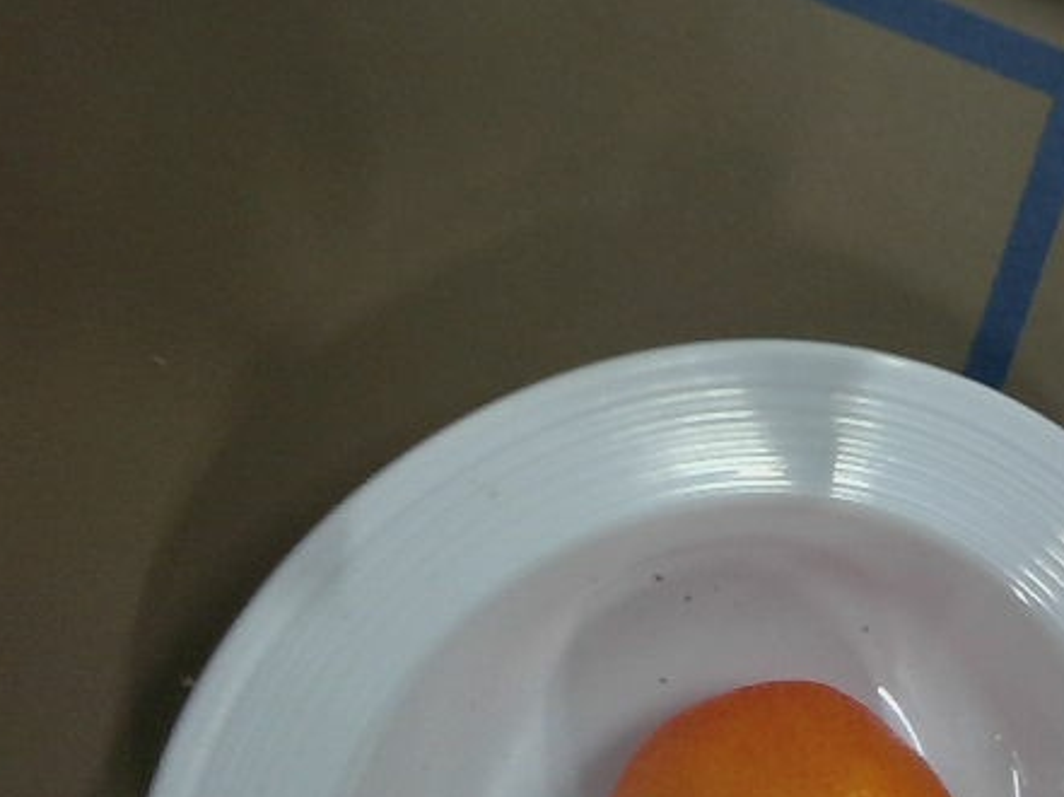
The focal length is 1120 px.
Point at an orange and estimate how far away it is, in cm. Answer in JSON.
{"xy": [773, 764], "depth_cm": 19.3}
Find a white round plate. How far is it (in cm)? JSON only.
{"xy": [655, 532], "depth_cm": 20.4}
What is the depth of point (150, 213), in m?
0.21
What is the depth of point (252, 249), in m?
0.21
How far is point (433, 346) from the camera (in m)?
0.22
